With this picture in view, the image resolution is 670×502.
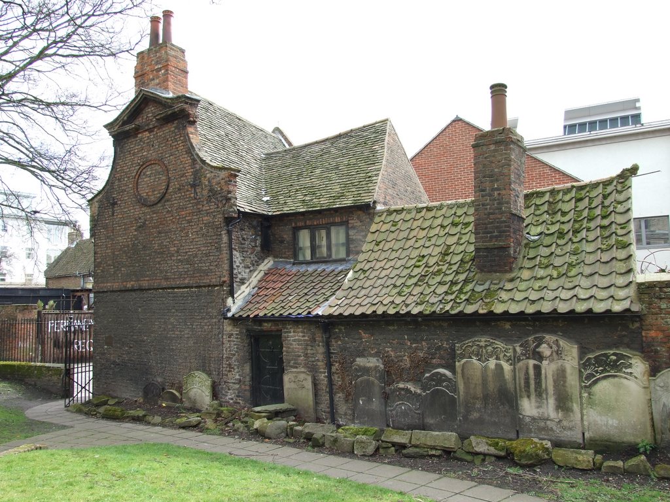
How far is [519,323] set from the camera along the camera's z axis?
29.1ft

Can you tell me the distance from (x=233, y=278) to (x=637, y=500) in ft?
30.8

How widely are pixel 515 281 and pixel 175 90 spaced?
11312 millimetres

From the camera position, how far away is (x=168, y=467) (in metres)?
8.28

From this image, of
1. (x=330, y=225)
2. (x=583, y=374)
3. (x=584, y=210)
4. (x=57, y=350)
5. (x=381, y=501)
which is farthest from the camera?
(x=57, y=350)

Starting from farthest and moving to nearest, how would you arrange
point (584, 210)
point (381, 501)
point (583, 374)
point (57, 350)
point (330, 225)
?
1. point (57, 350)
2. point (330, 225)
3. point (584, 210)
4. point (583, 374)
5. point (381, 501)

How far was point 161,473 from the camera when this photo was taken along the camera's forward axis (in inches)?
310

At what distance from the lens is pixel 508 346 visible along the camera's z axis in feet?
29.4

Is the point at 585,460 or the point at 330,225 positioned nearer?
the point at 585,460

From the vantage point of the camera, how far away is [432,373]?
9727mm

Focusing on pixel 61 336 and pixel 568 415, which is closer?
pixel 568 415

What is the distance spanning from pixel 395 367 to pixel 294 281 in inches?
157

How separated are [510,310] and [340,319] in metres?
3.52

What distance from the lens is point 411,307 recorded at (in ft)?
32.2

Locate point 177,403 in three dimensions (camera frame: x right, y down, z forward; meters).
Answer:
(-4.08, 3.96, 13.73)

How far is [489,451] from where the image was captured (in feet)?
27.8

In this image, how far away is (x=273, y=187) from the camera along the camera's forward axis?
15320 millimetres

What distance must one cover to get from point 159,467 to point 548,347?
6.46 metres

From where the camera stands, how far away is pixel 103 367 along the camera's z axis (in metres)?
15.9

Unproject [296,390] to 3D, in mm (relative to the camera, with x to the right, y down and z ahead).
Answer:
(-849, 3097, 11742)

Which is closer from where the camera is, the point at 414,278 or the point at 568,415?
the point at 568,415

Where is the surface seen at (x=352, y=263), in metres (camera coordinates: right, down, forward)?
(0.45, 0.30, 13.12)

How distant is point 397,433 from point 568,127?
83.4 ft
